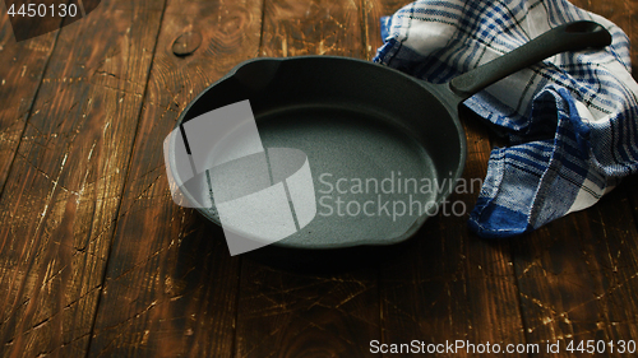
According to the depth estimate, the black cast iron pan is 742 millimeters from the camera.
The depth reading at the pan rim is 733 millimeters.
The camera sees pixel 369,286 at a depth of 647 millimeters.
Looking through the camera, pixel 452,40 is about 777 millimeters away.
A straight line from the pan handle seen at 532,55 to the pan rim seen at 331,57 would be 173 millimeters long.
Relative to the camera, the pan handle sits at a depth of 687 millimeters.
